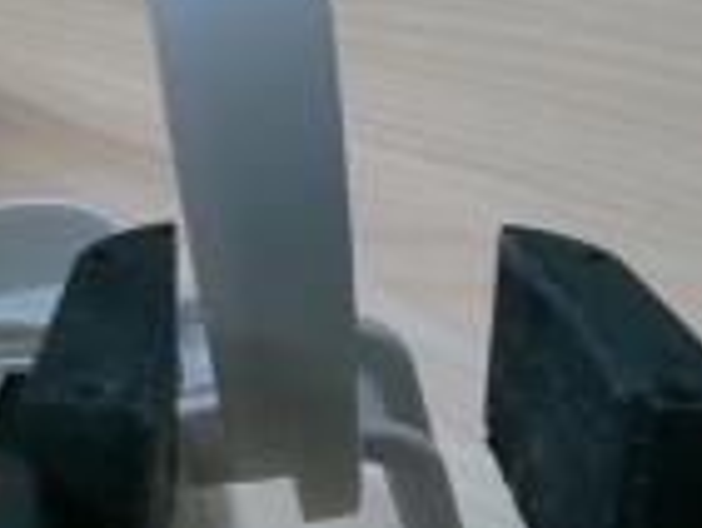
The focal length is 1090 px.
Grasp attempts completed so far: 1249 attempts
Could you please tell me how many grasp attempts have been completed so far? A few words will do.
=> 1249 attempts
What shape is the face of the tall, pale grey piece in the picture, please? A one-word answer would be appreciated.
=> Rectangular
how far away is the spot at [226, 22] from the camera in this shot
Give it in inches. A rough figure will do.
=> 3
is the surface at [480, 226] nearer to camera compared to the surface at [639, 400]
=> No.
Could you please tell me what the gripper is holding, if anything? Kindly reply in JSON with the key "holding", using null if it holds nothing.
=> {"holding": null}
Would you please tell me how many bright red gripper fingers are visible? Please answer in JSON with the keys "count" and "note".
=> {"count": 0, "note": "Two gripper fingers are visible, but they are dark, nearly black, rather than bright red."}
